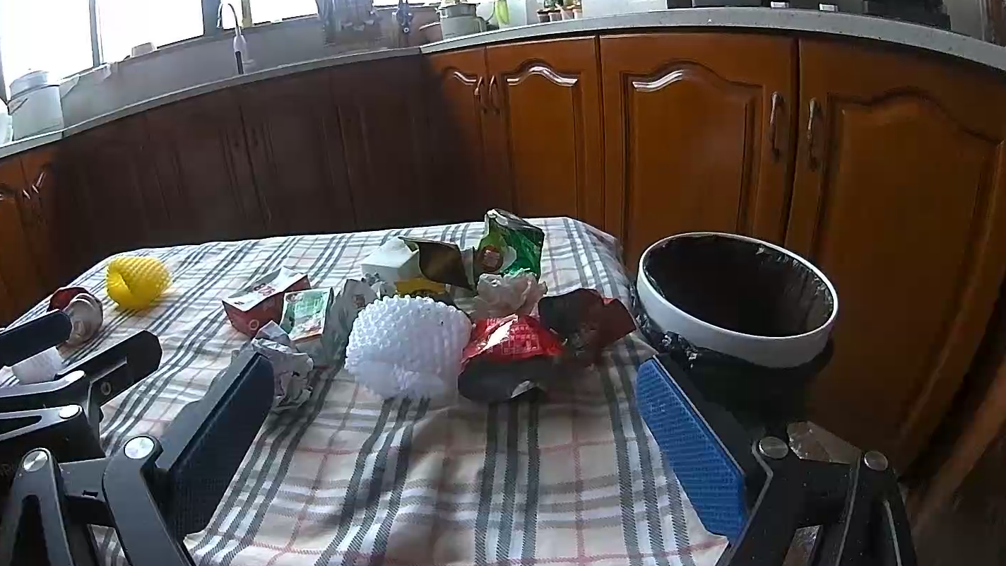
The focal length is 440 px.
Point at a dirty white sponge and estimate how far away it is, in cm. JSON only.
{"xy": [405, 342], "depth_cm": 28.0}
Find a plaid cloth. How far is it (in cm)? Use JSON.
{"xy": [370, 530], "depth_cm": 18.8}
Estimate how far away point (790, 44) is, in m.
0.489
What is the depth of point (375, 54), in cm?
154.6
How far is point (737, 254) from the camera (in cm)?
40.4
